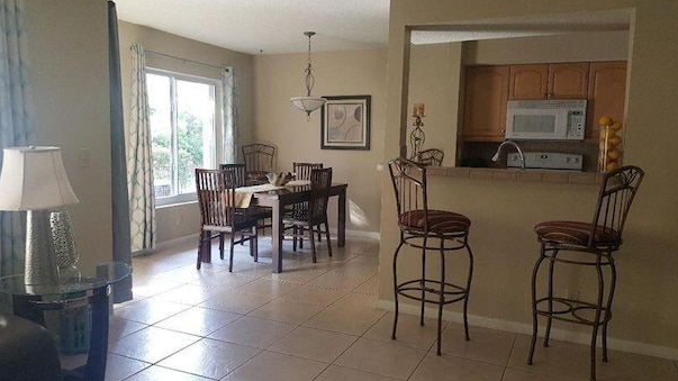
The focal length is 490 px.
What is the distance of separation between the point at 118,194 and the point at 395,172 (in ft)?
6.79

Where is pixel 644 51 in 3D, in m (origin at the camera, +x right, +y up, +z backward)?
(1.82, 0.83, -2.87)

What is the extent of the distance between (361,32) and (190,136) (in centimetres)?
256

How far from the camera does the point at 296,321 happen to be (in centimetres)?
344

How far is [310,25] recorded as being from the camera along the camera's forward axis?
500 cm

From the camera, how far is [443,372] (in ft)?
8.95

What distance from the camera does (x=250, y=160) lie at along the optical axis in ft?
23.1

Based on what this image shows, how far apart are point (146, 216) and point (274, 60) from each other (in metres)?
2.92

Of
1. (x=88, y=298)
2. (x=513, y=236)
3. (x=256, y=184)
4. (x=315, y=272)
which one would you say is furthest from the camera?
(x=256, y=184)

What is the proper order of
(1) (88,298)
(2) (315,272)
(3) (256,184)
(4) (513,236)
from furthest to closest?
(3) (256,184) → (2) (315,272) → (4) (513,236) → (1) (88,298)

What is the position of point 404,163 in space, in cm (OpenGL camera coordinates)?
(41, 17, -308)

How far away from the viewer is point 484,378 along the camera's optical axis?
267 centimetres

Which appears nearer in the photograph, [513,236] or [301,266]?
[513,236]

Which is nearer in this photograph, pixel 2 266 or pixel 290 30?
pixel 2 266

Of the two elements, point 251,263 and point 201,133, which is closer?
point 251,263

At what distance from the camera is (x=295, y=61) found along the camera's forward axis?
674 cm

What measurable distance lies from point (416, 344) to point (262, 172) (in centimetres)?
382

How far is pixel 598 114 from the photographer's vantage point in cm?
504

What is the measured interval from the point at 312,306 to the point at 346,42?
341 centimetres

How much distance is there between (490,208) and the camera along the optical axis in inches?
131

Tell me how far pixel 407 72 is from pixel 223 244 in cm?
283

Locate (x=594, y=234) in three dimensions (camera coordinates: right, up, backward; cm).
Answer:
(138, -24, -261)

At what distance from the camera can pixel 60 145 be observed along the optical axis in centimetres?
311
